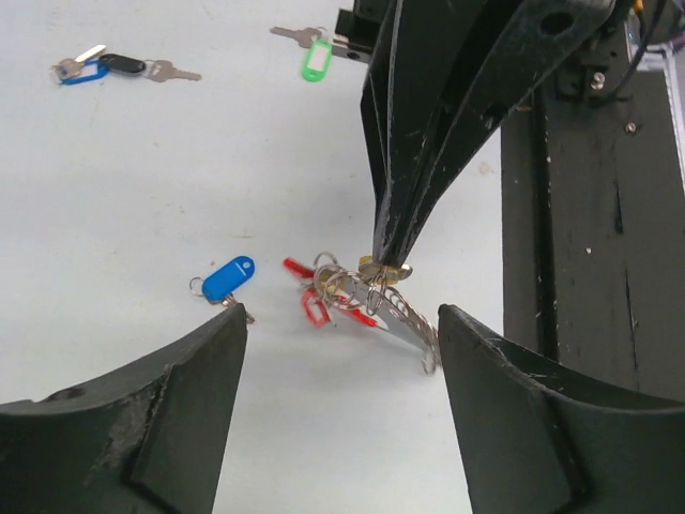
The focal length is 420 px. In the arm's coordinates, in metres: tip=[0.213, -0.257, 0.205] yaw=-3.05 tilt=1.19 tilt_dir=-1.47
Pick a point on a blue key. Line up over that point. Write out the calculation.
Blue key: at (227, 278)
Spot straight below the gripper: (352, 355)
Error right in the image ≈ -0.104 m
Error up in the image ≈ 0.063 m
Image right, in the arm's axes = (cos(yaw), sin(yaw)) = (cos(-3.05), sin(-3.05)) = (-0.996, -0.091)
Image up, in the arm's axes = (-sin(yaw), cos(yaw)) = (0.091, -0.996)
Move = error right × image right + error up × image up = -0.104 × (-0.996, -0.091) + 0.063 × (0.091, -0.996) = (0.109, -0.053) m
Goal = tip + move = (0.213, -0.257) + (0.109, -0.053) = (0.322, -0.310) m
Distance to move = √(0.109² + (-0.053)²) = 0.121 m
Already lined up (within 0.02 m)? 0.121 ≥ 0.02, so no
